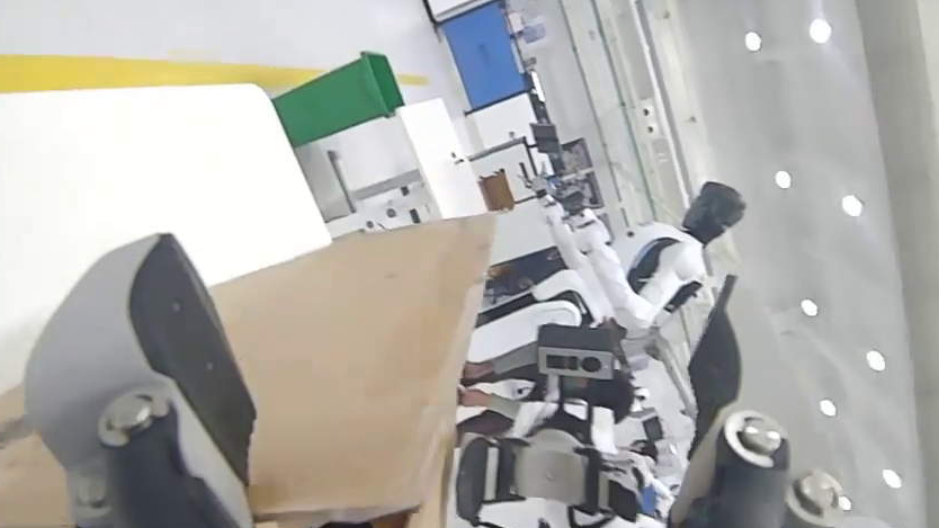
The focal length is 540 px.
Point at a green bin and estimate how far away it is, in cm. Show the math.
Location: (355, 92)
Edges: (326, 72), (350, 127)
Size in pixels = √((350 - 326)² + (127 - 72)²) = 60 px
Actual size ≈ 22.1 cm
Distance from the camera = focal length · actual size / size in pixels = 540 · 22.1 / 60 = 198.9 cm
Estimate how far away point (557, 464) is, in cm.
41.2
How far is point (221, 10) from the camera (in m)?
2.017
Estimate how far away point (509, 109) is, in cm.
634.1
